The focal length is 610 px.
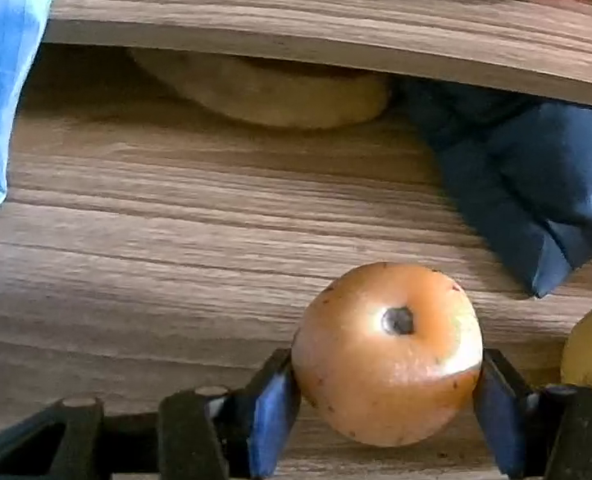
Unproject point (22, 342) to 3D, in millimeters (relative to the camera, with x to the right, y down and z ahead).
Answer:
(-93, 34, 188)

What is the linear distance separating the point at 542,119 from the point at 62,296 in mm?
169

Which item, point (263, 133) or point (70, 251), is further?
point (263, 133)

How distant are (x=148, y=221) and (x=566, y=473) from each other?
6.61 inches

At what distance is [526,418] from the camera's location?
3.88 inches

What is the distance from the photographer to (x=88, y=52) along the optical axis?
0.764ft

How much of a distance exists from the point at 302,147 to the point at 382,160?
0.099 ft

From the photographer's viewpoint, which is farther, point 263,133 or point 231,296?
point 263,133

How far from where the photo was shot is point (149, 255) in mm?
203

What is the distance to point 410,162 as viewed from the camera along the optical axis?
22.3cm

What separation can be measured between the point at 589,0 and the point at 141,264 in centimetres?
17.7

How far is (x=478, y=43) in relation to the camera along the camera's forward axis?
6.52 inches

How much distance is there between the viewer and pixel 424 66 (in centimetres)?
16.9

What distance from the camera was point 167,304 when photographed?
19.7 centimetres

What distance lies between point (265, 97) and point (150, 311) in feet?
0.270

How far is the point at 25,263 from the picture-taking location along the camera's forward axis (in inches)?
7.84

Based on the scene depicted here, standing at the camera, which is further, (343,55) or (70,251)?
(70,251)

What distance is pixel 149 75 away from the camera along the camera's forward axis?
231 millimetres

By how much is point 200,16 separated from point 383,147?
9.1 centimetres

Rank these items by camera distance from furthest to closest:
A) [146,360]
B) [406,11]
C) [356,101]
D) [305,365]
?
[356,101]
[146,360]
[406,11]
[305,365]

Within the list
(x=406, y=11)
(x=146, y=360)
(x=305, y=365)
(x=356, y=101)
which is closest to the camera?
(x=305, y=365)

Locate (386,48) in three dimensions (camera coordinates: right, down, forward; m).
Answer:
(0.025, -0.054, 0.164)

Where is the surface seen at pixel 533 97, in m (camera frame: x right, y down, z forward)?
(0.076, -0.046, 0.181)
